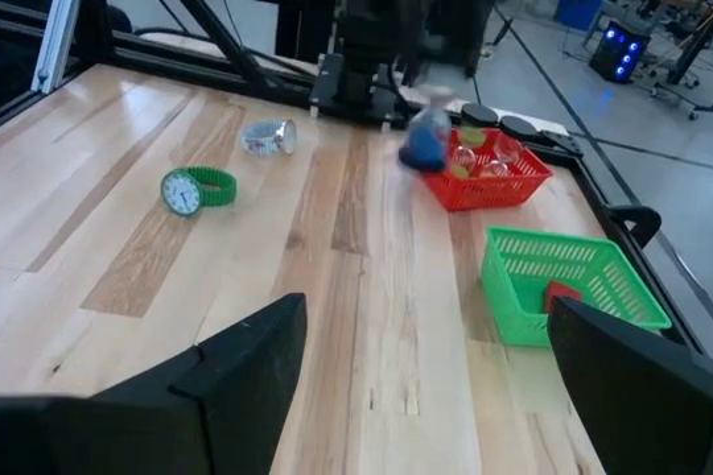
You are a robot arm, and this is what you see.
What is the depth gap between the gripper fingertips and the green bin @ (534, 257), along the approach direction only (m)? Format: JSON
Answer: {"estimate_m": 0.321}
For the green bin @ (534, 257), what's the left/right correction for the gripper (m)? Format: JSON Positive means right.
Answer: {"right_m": 0.141}
